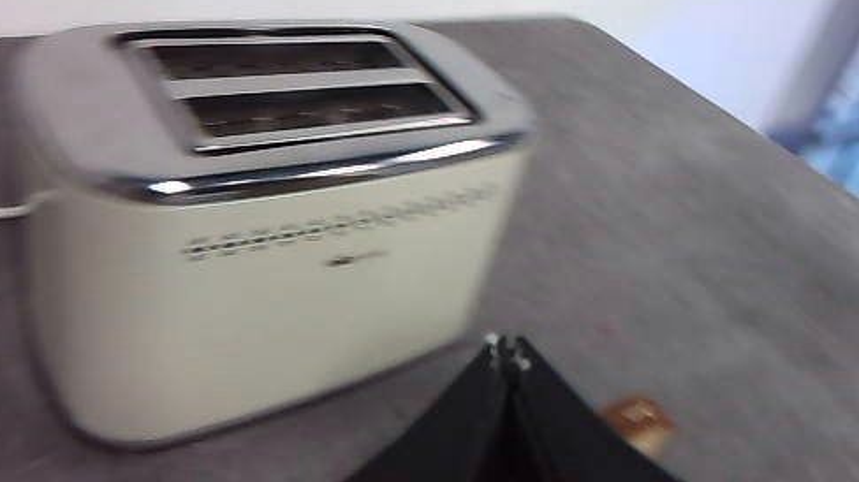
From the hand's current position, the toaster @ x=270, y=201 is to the left.
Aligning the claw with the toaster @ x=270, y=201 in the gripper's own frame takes 4.1 inches left and 2.0 inches down.
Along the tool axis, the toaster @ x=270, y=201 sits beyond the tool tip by 8.5 inches.
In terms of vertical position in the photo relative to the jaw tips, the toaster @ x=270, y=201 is further up.
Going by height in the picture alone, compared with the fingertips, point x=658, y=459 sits lower.
